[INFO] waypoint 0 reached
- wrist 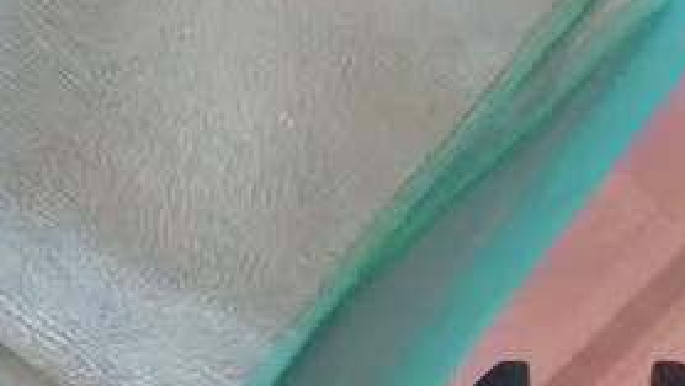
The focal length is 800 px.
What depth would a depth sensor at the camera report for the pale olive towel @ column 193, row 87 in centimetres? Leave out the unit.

21.3

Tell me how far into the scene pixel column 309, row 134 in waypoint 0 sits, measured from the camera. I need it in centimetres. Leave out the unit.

21.2

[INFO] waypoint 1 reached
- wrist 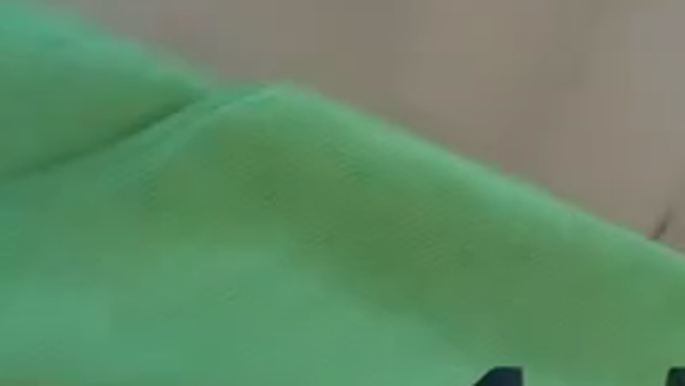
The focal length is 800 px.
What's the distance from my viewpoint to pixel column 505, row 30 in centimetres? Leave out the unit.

25.1

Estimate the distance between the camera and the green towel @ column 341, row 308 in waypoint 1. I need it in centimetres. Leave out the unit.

20.6

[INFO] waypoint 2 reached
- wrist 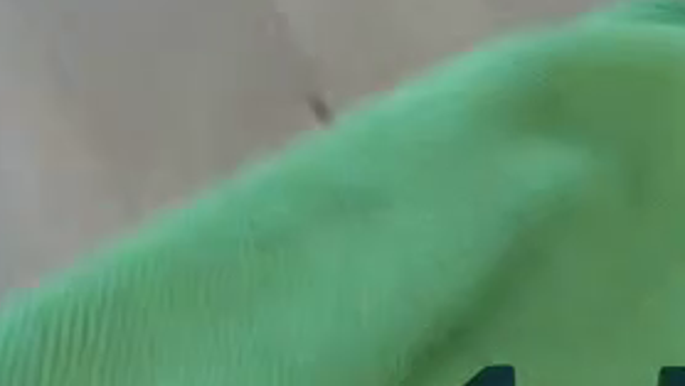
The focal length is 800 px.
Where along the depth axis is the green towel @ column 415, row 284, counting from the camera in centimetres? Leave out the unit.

15.9

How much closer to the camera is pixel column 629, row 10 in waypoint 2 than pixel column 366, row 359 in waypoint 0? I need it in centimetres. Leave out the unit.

3.3

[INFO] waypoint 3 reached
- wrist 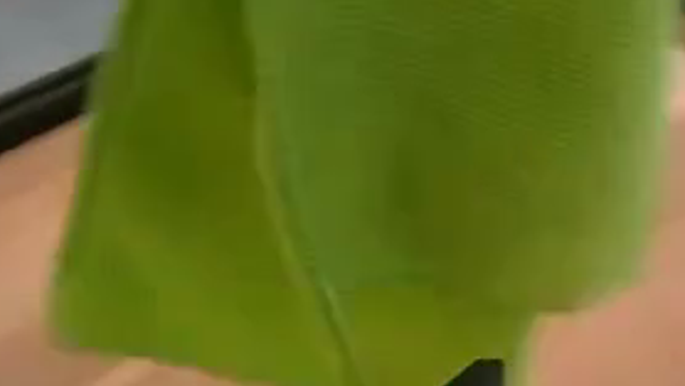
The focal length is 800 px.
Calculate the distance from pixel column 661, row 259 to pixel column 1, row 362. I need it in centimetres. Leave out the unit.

35.6

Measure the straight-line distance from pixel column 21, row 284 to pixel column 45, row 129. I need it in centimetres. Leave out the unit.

10.4

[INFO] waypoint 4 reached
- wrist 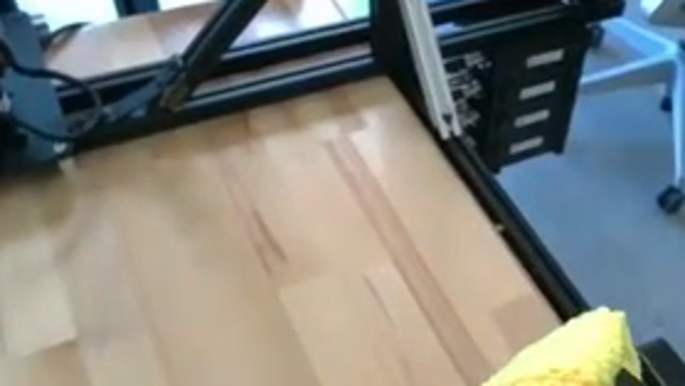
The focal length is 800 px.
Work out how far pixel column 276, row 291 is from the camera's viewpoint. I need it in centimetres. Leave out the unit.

65.7

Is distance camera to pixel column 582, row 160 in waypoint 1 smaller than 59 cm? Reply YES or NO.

YES

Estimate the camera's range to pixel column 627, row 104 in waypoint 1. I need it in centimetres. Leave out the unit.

25.4

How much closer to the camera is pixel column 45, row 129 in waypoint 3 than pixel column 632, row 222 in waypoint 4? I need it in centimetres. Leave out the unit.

125.7

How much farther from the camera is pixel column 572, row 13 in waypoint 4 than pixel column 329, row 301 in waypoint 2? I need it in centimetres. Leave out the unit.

71.8

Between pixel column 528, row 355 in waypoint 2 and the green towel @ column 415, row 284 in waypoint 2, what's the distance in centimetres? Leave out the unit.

2.9

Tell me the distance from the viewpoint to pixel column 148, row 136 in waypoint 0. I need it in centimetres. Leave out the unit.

21.4

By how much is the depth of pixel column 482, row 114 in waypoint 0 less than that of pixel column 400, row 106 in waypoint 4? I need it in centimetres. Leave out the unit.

60.7

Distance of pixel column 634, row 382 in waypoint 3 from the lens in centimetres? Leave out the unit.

40.5

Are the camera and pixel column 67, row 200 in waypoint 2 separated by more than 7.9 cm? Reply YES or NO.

YES

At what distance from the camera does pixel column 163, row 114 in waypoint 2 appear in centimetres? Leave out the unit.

19.0

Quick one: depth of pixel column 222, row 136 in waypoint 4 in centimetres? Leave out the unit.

78.8

